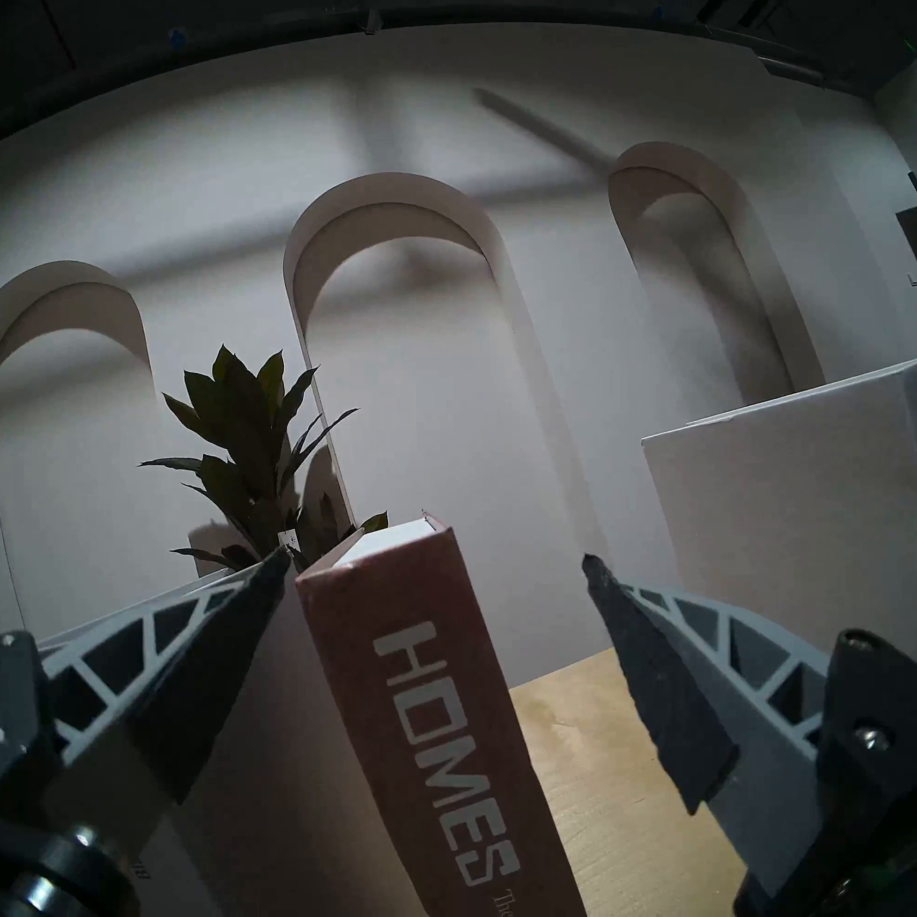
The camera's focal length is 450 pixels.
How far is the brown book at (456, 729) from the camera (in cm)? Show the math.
Physical size ≈ 4.0 cm
Edges: (359, 764), (513, 710)
Size in pixels = √((513 − 359)² + (764 − 710)²) = 163 px
Distance from the camera = focal length × physical size / size in pixels = 450 × 4.0 / 163 = 11.0 cm
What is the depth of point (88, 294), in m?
1.541
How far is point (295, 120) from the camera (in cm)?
155.6
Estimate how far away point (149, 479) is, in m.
1.498
